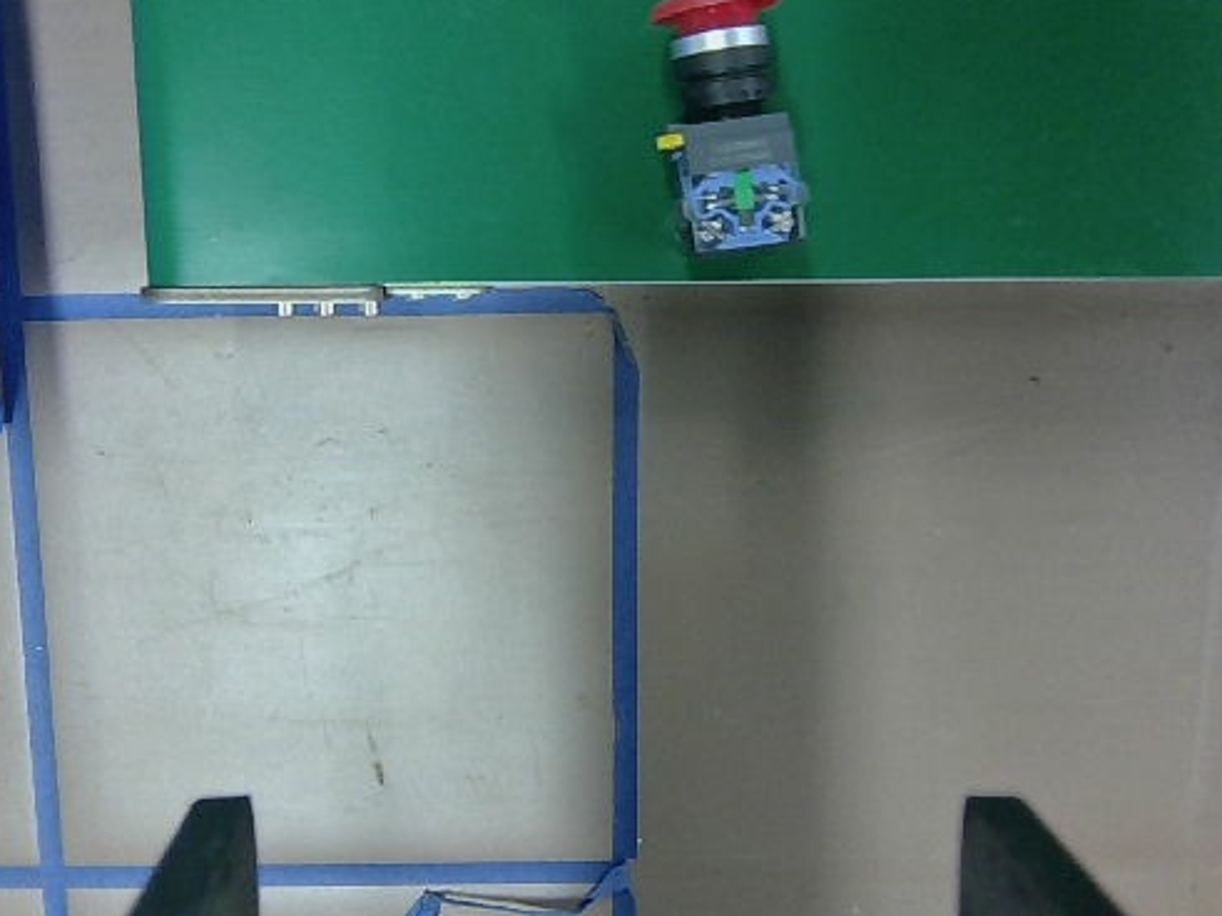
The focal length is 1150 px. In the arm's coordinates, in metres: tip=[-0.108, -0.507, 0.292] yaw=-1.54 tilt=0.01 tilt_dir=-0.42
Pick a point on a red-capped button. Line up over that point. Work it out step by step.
Red-capped button: at (735, 3)
Where the gripper would land: (561, 473)
Gap right in the picture ≈ 0.052 m
Gap up in the picture ≈ 0.159 m
Picture right, in the arm's axes = (cos(yaw), sin(yaw)) = (cos(-1.54), sin(-1.54)) = (0.031, -1.000)
Picture up, in the arm's axes = (-sin(yaw), cos(yaw)) = (1.000, 0.031)
Move = gap right × picture right + gap up × picture up = 0.052 × (0.031, -1.000) + 0.159 × (1.000, 0.031) = (0.161, -0.047) m
Target = tip + move = (-0.108, -0.507) + (0.161, -0.047) = (0.053, -0.554) m
Distance to move = √(0.161² + (-0.047)²) = 0.168 m
Lined up before moving (within 0.02 m)? 0.168 ≥ 0.02, so no
